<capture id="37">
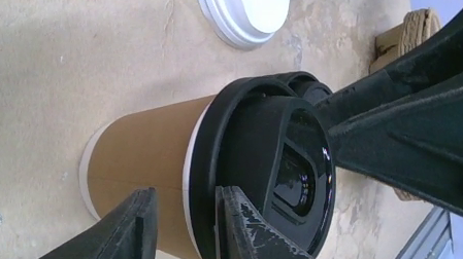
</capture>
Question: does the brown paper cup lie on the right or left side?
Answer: Left.

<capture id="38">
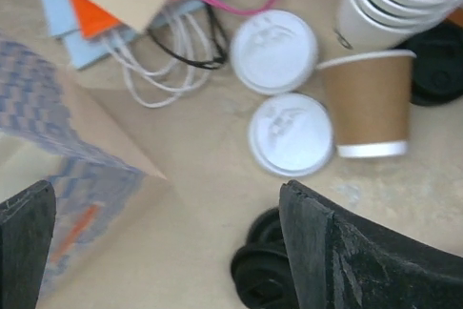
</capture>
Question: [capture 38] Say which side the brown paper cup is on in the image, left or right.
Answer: Right.

